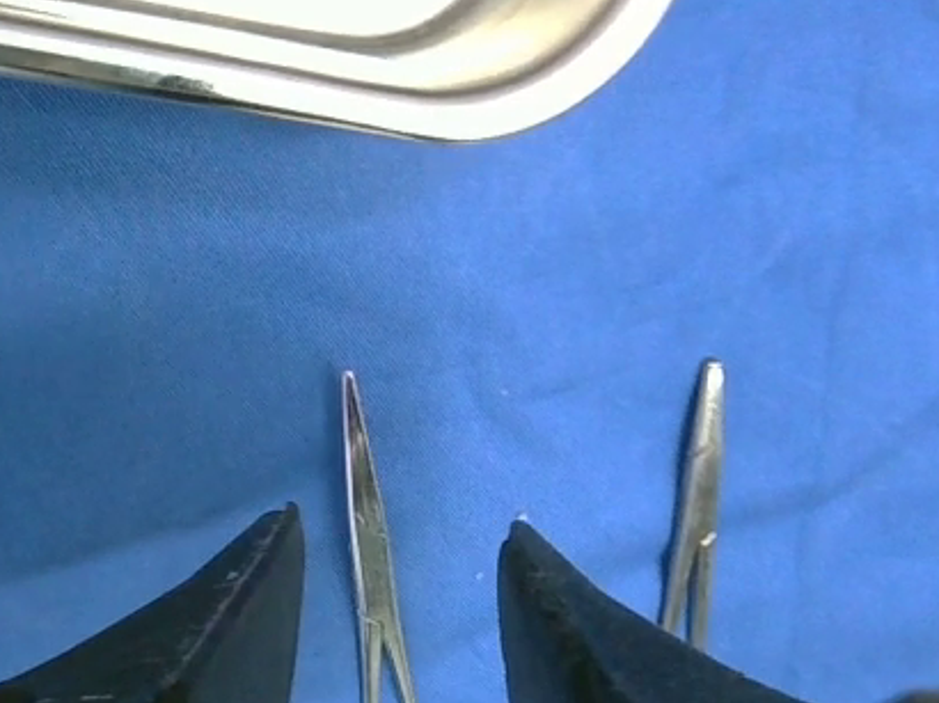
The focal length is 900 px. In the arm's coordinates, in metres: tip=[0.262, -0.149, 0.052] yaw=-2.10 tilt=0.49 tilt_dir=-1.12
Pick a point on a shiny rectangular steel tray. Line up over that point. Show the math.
Shiny rectangular steel tray: pixel (415, 1)
Spot straight below the gripper: (361, 463)
Offset right in the picture ≈ 0.011 m
Offset up in the picture ≈ 0.080 m
Picture right, in the arm's axes = (cos(yaw), sin(yaw)) = (cos(-2.10), sin(-2.10)) = (-0.505, -0.863)
Picture up, in the arm's axes = (-sin(yaw), cos(yaw)) = (0.863, -0.505)
Move = offset right × picture right + offset up × picture up = 0.011 × (-0.505, -0.863) + 0.080 × (0.863, -0.505) = (0.063, -0.050) m
Target = tip + move = (0.262, -0.149) + (0.063, -0.050) = (0.325, -0.199) m
Distance to move = √(0.063² + (-0.050)²) = 0.080 m
Lined up already (within 0.02 m)? 0.080 ≥ 0.02, so no
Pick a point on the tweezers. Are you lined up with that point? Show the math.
Tweezers: pixel (701, 465)
Spot straight below the gripper: (361, 463)
Offset right in the picture ≈ 0.074 m
Offset up in the picture ≈ -0.011 m
Picture right, in the arm's axes = (cos(yaw), sin(yaw)) = (cos(-2.10), sin(-2.10)) = (-0.505, -0.863)
Picture up, in the arm's axes = (-sin(yaw), cos(yaw)) = (0.863, -0.505)
Move = offset right × picture right + offset up × picture up = 0.074 × (-0.505, -0.863) + (-0.011) × (0.863, -0.505) = (-0.047, -0.058) m
Target = tip + move = (0.262, -0.149) + (-0.047, -0.058) = (0.215, -0.207) m
Distance to move = √((-0.047)² + (-0.058)²) = 0.075 m
Lined up (within 0.02 m)? 0.075 ≥ 0.02, so no
